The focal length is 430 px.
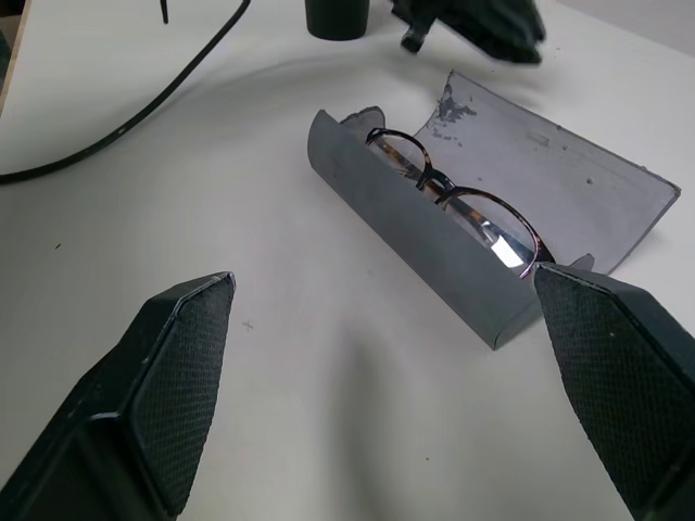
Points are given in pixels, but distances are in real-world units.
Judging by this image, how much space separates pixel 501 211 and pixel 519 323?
3.19 inches

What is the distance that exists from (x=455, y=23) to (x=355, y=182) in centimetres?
15.8

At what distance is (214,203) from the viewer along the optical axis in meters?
0.238

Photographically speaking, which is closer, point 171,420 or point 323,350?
point 171,420

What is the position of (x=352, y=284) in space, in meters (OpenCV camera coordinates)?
(0.004, 0.012, 0.199)

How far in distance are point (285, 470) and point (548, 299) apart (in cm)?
10.0

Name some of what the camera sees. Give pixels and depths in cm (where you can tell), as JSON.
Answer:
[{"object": "open case", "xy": [457, 272], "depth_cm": 17.8}, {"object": "glasses", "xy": [506, 252]}]

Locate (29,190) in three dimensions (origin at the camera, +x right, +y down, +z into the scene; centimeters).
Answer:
(-17.9, -4.0, 24.3)

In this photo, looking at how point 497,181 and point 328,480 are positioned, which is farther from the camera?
point 497,181

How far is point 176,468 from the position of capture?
0.220 feet

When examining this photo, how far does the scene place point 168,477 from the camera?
0.065 m

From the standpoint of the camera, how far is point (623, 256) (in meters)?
0.207

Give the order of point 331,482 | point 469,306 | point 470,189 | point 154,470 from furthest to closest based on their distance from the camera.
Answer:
point 470,189
point 469,306
point 331,482
point 154,470

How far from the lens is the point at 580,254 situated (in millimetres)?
212

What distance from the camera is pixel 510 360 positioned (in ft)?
0.564

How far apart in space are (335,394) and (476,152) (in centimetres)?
17.9

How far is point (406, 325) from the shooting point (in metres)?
0.184

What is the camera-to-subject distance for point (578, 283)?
83mm
